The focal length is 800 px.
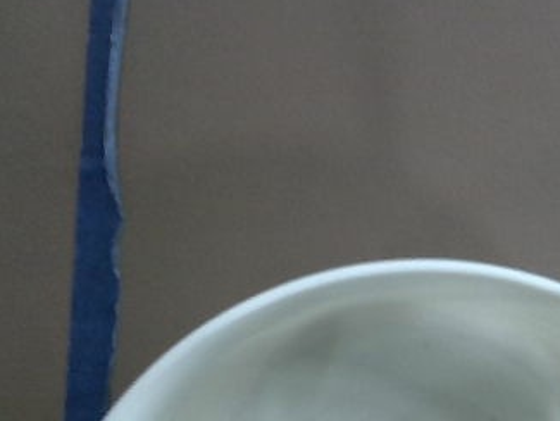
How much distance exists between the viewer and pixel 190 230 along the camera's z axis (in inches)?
6.75

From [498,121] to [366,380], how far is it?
0.061m

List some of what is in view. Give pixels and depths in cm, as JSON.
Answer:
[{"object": "bowl", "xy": [409, 276], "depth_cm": 15.6}]

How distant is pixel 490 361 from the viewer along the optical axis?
0.159 m

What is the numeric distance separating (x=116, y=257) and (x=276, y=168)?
39mm

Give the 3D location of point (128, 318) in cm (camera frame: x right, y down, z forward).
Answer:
(-3.2, 2.3, 17.3)

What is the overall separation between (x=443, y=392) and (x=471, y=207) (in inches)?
1.54

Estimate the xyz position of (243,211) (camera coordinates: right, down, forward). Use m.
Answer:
(-0.008, 0.000, 0.171)

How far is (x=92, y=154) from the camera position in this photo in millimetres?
173

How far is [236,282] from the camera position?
17.1 cm

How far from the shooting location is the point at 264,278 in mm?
171

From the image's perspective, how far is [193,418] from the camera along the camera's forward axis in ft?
0.534

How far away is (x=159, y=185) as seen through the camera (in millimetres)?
172

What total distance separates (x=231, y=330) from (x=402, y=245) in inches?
1.57

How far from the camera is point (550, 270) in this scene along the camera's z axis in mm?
166
